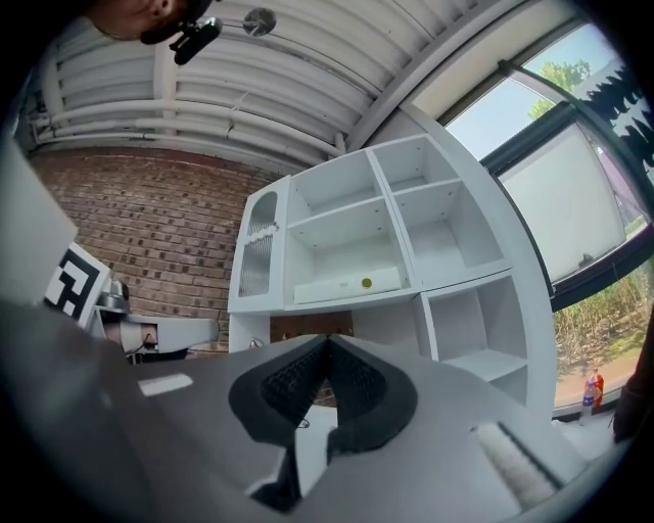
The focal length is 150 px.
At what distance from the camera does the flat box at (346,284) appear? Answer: 41.9 centimeters
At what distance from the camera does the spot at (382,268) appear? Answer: 62.5 centimeters
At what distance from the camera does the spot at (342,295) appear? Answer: 41.7 centimeters
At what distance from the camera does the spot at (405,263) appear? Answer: 38.5 centimeters
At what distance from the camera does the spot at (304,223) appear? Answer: 56.5 centimeters
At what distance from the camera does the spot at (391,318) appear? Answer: 84.3 centimeters
